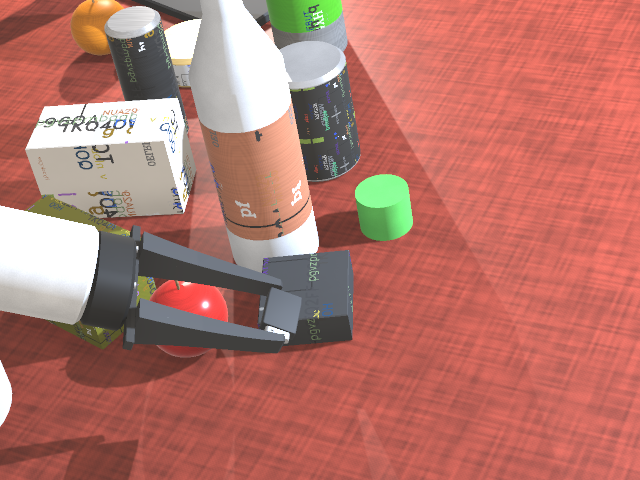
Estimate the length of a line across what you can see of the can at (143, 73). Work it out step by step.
Real span ≈ 5.2 cm
Edge pixels: (119, 80), (172, 66)
Apparent span = sqrt((172 - 119)^2 + (80 - 66)^2) = 55 px
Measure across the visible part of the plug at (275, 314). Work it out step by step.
Real span ≈ 2.5 cm
Edge pixels: (263, 312), (297, 319)
Apparent span = sqrt((297 - 263)^2 + (319 - 312)^2) = 35 px
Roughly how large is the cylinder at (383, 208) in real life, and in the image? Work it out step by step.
Real span ≈ 5.6 cm
Edge pixels: (378, 175), (389, 239)
Apparent span = sqrt((389 - 378)^2 + (239 - 175)^2) = 65 px
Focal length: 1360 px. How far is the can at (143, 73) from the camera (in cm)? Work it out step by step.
Depth = focal length * real span / apparent span = 1360 * 5.2 / 55 = 128.6 cm
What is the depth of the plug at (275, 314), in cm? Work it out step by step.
Depth = focal length * real span / apparent span = 1360 * 2.5 / 35 = 97.1 cm
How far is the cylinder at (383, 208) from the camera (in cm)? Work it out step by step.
Depth = focal length * real span / apparent span = 1360 * 5.6 / 65 = 117.2 cm
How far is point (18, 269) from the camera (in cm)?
87.8
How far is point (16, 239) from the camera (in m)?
0.880
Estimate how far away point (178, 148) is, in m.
1.233
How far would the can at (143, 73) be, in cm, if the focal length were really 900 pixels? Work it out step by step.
Depth = focal length * real span / apparent span = 900 * 5.2 / 55 = 85.1 cm
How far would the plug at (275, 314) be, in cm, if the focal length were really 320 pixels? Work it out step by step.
Depth = focal length * real span / apparent span = 320 * 2.5 / 35 = 22.9 cm
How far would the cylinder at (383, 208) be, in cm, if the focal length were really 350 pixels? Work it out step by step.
Depth = focal length * real span / apparent span = 350 * 5.6 / 65 = 30.2 cm
